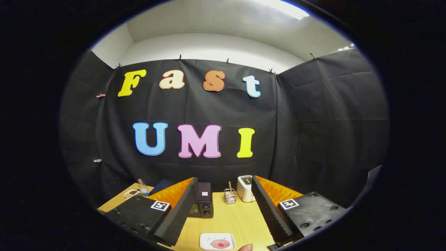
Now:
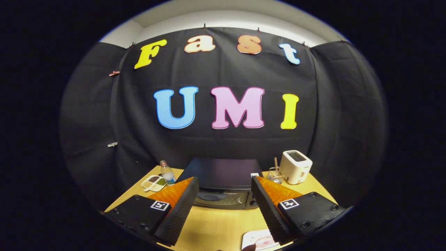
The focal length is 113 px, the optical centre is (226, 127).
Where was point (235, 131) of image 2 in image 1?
[197, 160]
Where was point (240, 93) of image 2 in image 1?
[201, 130]
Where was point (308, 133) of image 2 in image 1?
[268, 158]
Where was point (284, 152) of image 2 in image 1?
[239, 177]
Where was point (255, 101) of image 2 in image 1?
[213, 137]
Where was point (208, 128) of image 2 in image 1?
[175, 156]
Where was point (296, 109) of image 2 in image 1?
[252, 140]
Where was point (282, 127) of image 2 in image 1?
[238, 156]
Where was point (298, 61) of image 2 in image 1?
[259, 94]
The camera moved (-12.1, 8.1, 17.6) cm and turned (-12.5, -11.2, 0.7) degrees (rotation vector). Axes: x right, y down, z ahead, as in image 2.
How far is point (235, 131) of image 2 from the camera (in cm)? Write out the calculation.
Match in image 1: (197, 160)
Lens distortion: too large to triangulate
Depth by eye ≈ 73.5 cm
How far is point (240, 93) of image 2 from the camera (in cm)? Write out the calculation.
Match in image 1: (201, 130)
Lens distortion: too large to triangulate
Depth by eye ≈ 68.9 cm
